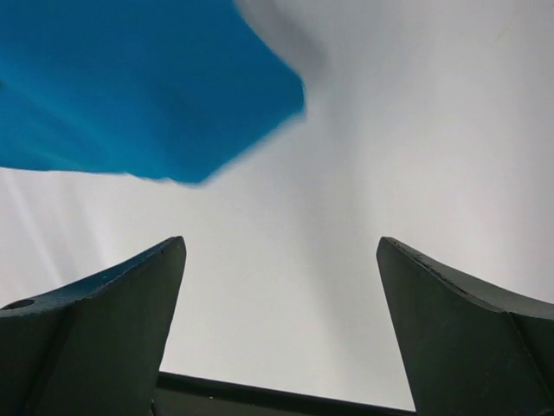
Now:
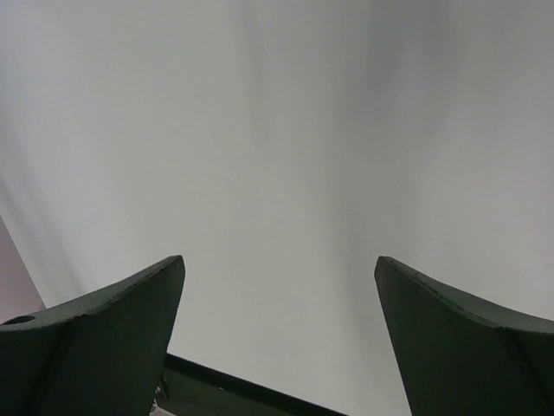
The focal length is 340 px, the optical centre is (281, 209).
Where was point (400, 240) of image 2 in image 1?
[367, 237]
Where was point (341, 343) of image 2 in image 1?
[328, 351]
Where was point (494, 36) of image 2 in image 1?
[414, 59]
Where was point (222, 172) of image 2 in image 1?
[203, 196]
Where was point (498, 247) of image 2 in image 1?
[448, 230]
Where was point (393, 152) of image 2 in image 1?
[351, 159]
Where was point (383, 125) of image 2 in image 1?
[340, 137]
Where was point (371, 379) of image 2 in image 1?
[360, 383]
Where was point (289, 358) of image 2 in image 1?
[279, 378]
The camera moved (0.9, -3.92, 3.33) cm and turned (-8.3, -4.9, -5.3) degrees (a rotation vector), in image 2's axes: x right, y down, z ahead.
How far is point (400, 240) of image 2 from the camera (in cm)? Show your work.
Match in image 1: (367, 237)
Lens distortion: small
Without the rotation = (367, 237) rotated by (8.3, 4.9, 5.3) degrees = (398, 197)
Parallax in y = 197 - 240 = -43 px
Pixels from centre = 197 - 209 = -12 px
Depth = (focal length * move down - pixels from centre * move ahead) / parallax = (340 * (-3.92) - (-12) * 3.33) / (-43) = (-1332.8 - (-39.96)) / (-43) = -1292.84 / (-43) = 30.1 cm
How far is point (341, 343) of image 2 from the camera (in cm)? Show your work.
Match in image 1: (328, 351)
Lens distortion: small
Without the rotation = (328, 351) rotated by (8.3, 4.9, 5.3) degrees = (344, 302)
Parallax in y = 302 - 343 = -41 px
Pixels from centre = 302 - 209 = 93 px
Depth = (focal length * move down - pixels from centre * move ahead) / parallax = (340 * (-3.92) - 93 * 3.33) / (-41) = (-1332.8 - 309.69) / (-41) = -1642.49 / (-41) = 40.1 cm
